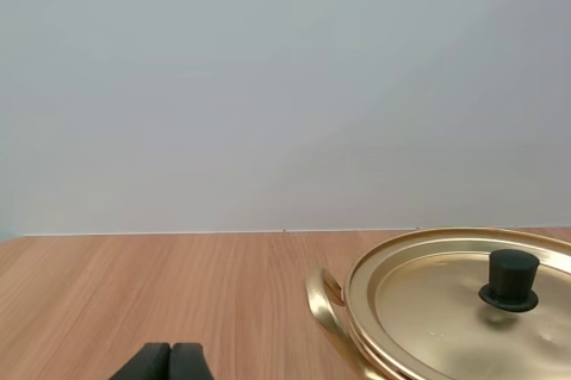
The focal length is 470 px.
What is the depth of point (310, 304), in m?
0.25
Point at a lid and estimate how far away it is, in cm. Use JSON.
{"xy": [496, 337], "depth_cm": 22.5}
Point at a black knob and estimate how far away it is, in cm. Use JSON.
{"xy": [509, 292], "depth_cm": 23.8}
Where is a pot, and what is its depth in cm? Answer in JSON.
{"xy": [475, 360], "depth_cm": 21.7}
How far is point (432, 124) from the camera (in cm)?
43.3
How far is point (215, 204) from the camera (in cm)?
50.2
